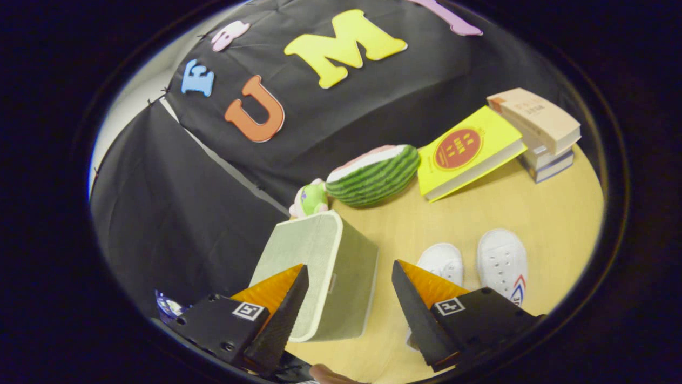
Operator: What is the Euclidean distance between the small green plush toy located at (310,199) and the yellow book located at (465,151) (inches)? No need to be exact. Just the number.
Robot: 19
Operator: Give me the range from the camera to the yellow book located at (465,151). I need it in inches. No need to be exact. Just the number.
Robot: 12
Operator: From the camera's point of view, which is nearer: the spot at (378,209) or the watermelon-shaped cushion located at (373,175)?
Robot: watermelon-shaped cushion located at (373,175)
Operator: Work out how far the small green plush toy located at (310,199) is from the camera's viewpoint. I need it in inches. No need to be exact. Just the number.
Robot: 23
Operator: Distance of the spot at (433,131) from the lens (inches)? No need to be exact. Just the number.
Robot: 22
